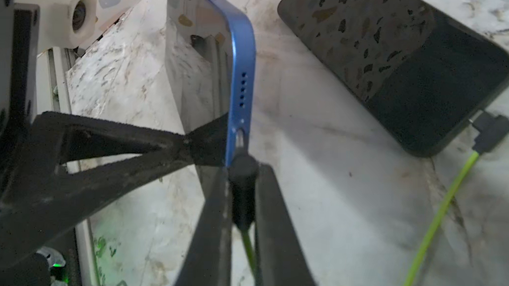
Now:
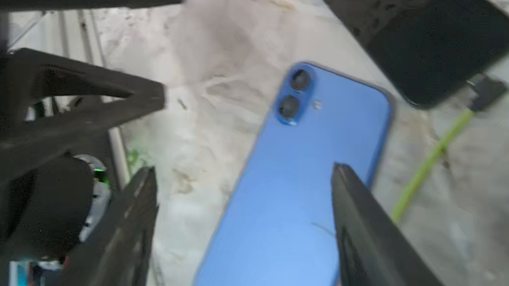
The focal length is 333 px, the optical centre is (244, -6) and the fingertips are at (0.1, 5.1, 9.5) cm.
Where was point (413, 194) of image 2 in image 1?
[424, 262]
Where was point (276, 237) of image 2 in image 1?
out of view
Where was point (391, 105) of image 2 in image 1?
[389, 156]
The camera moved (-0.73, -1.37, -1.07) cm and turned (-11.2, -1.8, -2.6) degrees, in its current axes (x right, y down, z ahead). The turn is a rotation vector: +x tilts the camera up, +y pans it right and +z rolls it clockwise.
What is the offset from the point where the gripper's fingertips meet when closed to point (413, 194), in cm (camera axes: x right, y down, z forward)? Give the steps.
Match in image 1: (424, 262)
Lens distortion: small
Without the rotation = (424, 262) rotated by (11.2, 1.8, 2.6) degrees = (405, 178)
Shift in y = 178 − 194 = -16 px
Pixels from centre = 178 − (-6) = 184 px
Depth = (focal length × move down − pixels from centre × move ahead) / shift = (333 × (-1.37) − 184 × (-1.07)) / (-16) = (-456.21 − (-196.88)) / (-16) = -259.33 / (-16) = 16.2 cm
Right of the camera ≈ 8.3 cm
Down from the camera ≈ 9.1 cm
From the fingertips = (right, down, depth) − fingertips = (8.3, 9.1, 16.2) − (0.1, 5.1, 9.5) = (8.2, 4.0, 6.7) cm
Would the fingertips close on that exact spot? no
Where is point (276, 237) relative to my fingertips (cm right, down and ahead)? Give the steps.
Match in image 1: out of view, so can't triangulate
Estimated depth ≈ 18.7 cm
Right of the camera ≈ 1.8 cm
Down from the camera ≈ 12.7 cm
From the fingertips = (right, down, depth) − fingertips = (1.8, 12.7, 18.7) − (0.1, 5.1, 9.5) = (1.7, 7.6, 9.2) cm
Would the fingertips close on that exact spot? no
